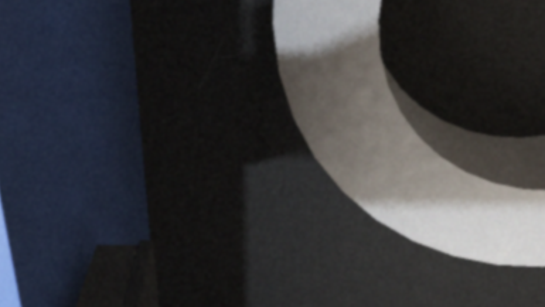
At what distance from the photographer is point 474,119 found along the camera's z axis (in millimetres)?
174

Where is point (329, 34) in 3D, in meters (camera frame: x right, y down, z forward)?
(0.011, -0.022, 0.139)

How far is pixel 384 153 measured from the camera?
15.1cm

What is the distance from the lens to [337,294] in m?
0.199

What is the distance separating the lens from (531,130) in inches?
6.91

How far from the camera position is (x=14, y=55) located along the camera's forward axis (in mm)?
90

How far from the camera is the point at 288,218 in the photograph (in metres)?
0.187

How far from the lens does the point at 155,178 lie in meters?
0.182

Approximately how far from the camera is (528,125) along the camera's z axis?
175 millimetres

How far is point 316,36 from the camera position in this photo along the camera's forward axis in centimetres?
13.9

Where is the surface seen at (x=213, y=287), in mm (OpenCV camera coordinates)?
(-16, 35, 198)

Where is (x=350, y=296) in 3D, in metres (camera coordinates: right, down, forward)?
(0.021, 0.038, 0.199)
